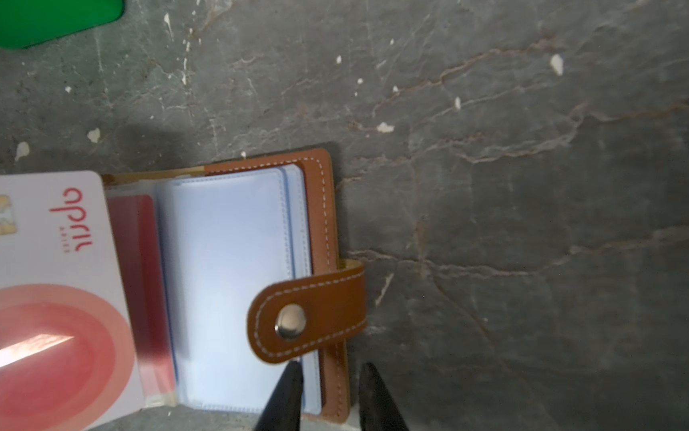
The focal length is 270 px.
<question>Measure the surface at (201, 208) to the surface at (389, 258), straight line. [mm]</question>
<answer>Straight line: 81 millimetres.</answer>
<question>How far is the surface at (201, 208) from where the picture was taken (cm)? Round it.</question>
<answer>It's about 11 centimetres away.</answer>
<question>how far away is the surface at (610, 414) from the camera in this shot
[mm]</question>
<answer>Around 97 millimetres.</answer>
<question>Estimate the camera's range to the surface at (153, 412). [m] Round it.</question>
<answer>Around 0.13 metres.</answer>
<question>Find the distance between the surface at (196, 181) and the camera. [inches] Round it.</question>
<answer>4 inches, roughly.</answer>
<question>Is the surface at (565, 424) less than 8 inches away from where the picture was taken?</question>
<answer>Yes</answer>
